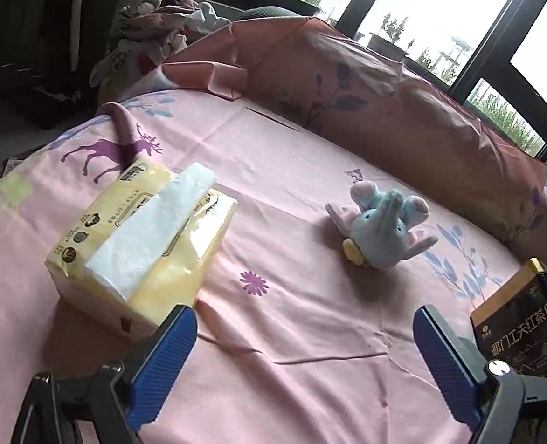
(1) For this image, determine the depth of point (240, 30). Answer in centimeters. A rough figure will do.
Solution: 48 centimeters
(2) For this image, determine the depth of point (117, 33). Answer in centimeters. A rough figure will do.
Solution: 45 centimeters
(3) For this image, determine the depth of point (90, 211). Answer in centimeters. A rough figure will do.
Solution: 15 centimeters
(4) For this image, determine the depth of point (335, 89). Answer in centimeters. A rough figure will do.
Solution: 52 centimeters
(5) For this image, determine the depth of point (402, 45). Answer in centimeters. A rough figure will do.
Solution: 103 centimeters
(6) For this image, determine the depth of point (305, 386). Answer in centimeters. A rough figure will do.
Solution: 18 centimeters
